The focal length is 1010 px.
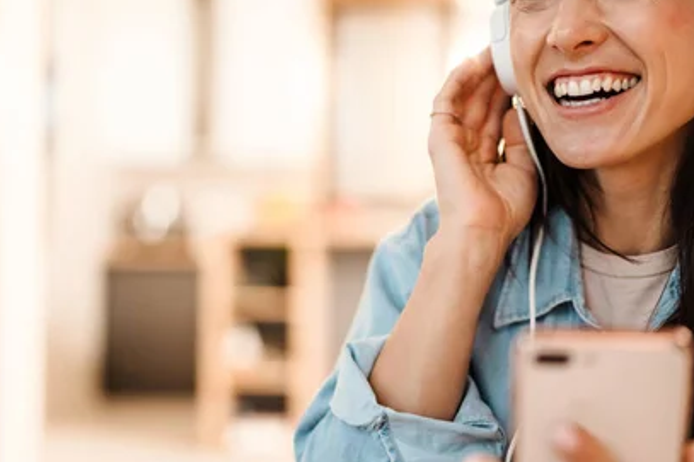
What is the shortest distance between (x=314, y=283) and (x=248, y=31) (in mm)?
2388

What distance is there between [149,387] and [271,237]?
1.73 m

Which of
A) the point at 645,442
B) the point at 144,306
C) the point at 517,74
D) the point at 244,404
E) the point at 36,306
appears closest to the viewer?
the point at 645,442

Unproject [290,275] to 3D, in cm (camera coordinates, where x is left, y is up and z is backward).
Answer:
(26, -21, -473)

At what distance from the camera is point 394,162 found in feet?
20.8

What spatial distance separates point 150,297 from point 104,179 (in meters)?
0.80

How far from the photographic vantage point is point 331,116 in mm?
6323

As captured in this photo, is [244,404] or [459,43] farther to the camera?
[459,43]

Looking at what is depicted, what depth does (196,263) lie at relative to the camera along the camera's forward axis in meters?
5.87

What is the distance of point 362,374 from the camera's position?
997 mm

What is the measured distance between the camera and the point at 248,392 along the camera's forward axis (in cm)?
491

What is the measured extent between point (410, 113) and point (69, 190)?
2143 mm

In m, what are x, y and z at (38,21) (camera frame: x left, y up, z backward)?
(1.12, 0.76, -3.66)

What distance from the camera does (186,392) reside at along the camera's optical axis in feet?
19.6

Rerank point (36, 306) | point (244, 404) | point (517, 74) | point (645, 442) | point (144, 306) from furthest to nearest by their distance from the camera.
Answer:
point (144, 306), point (244, 404), point (36, 306), point (517, 74), point (645, 442)

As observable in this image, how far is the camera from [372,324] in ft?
3.62

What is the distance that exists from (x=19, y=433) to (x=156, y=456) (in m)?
0.85

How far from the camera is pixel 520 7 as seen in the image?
106cm

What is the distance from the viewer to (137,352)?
5921 mm

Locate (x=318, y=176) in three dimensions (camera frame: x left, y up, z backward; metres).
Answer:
(0.18, 0.34, -6.19)

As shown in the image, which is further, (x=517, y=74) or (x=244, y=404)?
(x=244, y=404)

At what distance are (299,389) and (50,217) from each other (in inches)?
73.0
